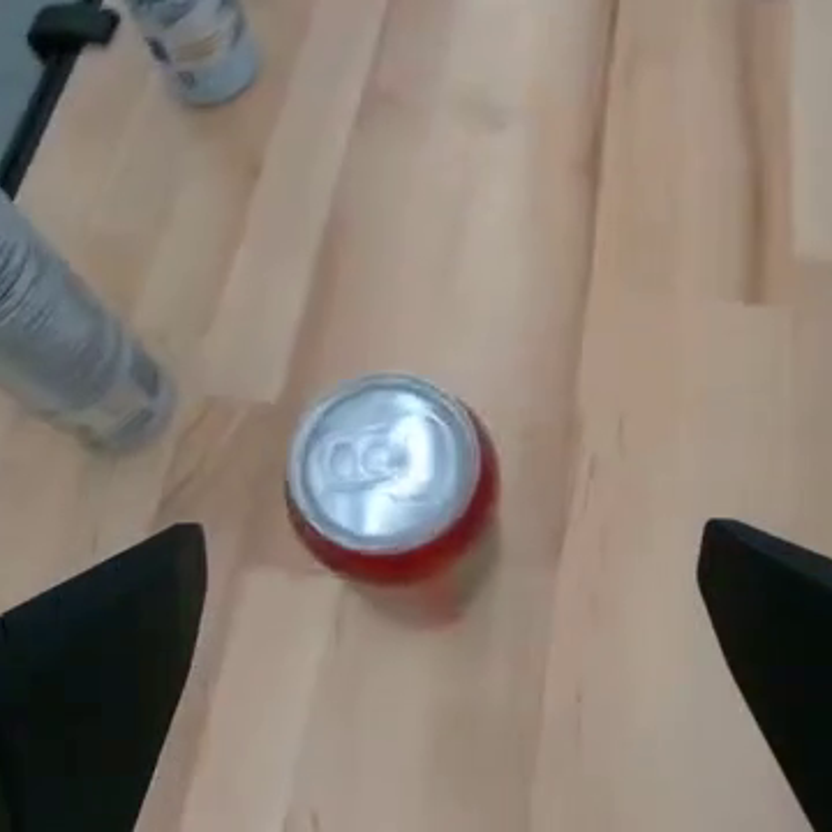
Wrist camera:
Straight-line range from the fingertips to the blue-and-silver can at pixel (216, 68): 40.5 cm.
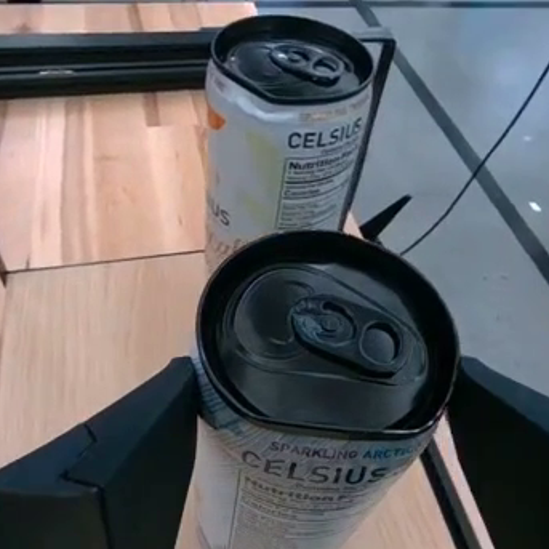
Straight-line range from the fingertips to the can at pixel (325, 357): 0.6 cm.
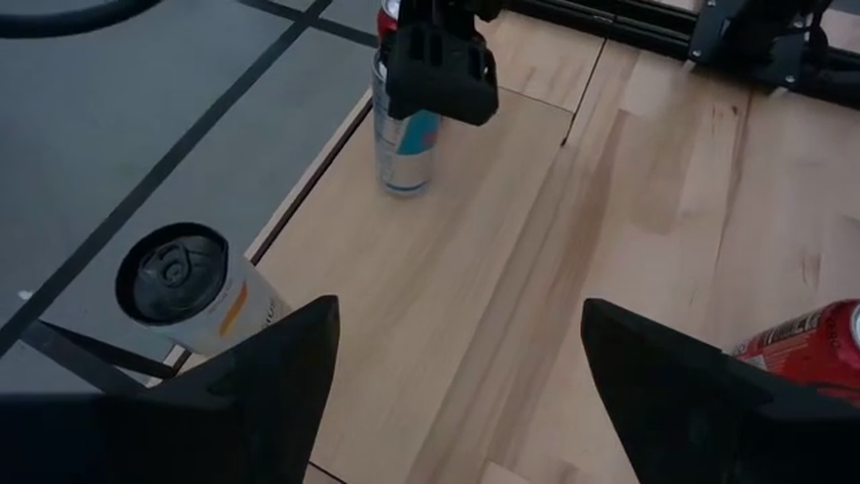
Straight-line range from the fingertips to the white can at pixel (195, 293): 15.4 cm.
